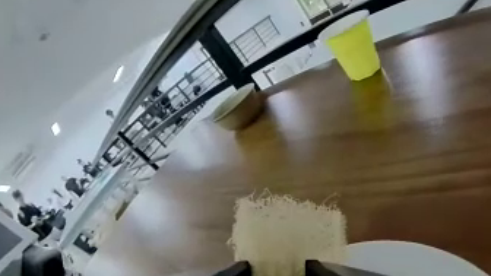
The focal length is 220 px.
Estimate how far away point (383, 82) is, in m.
0.252
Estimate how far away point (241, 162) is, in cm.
31.5
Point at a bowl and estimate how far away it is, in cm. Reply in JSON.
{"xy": [241, 107], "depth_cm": 40.2}
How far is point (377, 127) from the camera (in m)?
0.202
